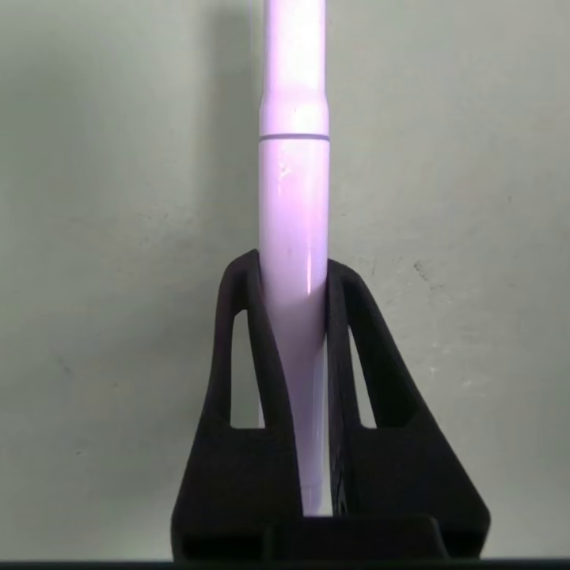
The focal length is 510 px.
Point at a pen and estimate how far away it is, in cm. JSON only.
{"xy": [294, 199], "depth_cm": 14.0}
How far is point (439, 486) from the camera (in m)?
0.087
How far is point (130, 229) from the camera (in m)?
0.152
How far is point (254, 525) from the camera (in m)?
0.082
